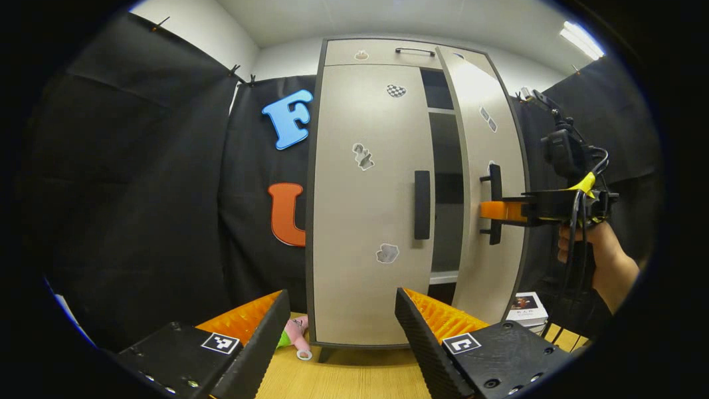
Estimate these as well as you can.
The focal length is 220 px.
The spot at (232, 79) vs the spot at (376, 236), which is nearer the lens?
The spot at (376, 236).
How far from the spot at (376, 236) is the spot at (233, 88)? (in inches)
41.8 inches.
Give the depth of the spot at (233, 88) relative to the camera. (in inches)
32.3 inches.
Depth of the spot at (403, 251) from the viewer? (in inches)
16.1 inches.
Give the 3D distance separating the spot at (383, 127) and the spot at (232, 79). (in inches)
36.8 inches.
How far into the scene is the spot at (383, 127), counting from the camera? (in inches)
16.8 inches.
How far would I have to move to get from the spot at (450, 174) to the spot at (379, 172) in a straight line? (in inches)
14.8 inches.
